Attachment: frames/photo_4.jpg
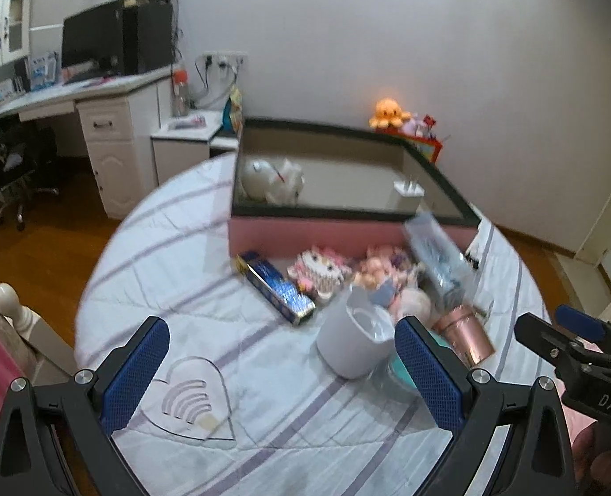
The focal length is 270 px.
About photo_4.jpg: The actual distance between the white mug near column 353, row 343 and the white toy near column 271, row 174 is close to 18.6 centimeters.
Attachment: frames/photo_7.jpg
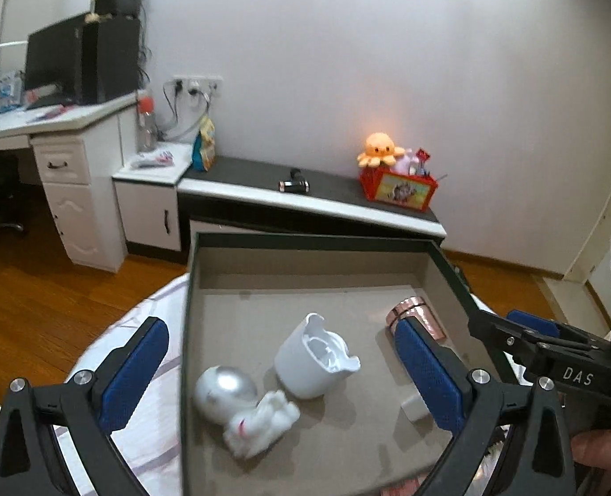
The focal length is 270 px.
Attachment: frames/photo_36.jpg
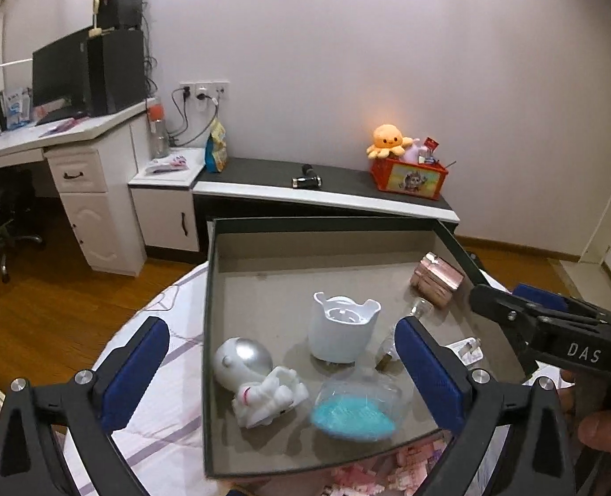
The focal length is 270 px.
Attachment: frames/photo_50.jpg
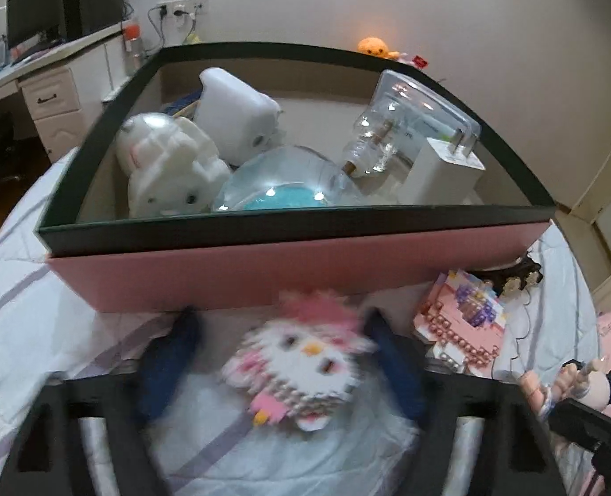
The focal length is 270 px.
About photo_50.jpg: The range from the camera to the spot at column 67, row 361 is 7.9 centimeters.
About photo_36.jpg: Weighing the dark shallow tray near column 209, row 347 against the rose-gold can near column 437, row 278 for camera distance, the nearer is the dark shallow tray.
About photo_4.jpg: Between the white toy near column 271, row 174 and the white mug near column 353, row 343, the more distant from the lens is the white toy.
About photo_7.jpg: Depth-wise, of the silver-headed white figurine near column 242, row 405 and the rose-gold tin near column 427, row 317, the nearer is the silver-headed white figurine.
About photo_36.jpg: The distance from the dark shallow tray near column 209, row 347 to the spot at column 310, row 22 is 126.5 centimeters.
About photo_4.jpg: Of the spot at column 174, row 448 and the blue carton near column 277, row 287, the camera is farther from the blue carton near column 277, row 287.
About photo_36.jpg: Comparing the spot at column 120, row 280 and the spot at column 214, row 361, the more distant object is the spot at column 120, row 280.
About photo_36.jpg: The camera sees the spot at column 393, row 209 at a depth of 108.1 centimeters.
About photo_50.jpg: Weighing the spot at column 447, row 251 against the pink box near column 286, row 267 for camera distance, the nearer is the pink box near column 286, row 267.
